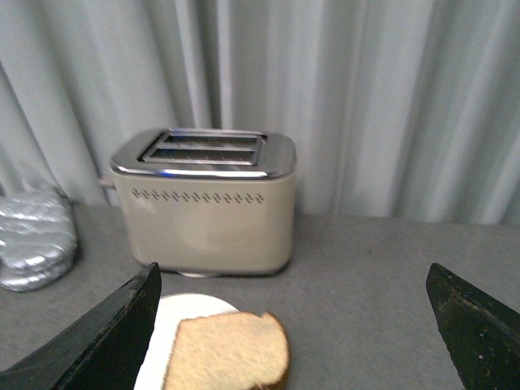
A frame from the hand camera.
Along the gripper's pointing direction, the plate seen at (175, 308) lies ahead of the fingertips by 8.9 in.
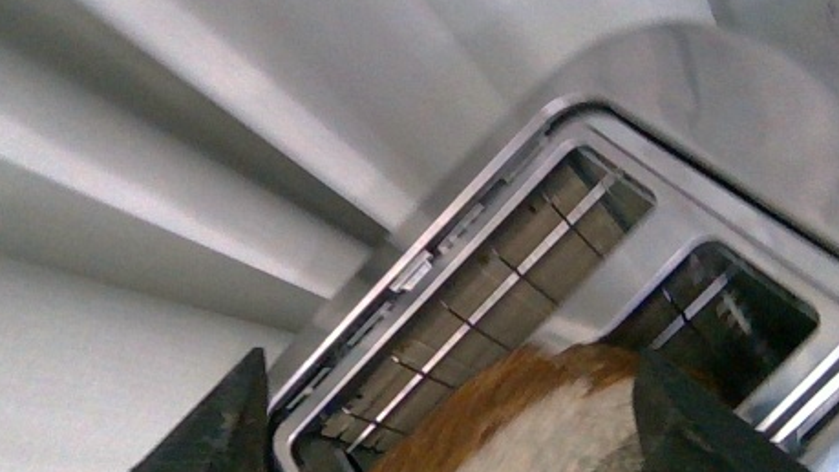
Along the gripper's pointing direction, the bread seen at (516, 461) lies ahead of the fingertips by 1.2 in.
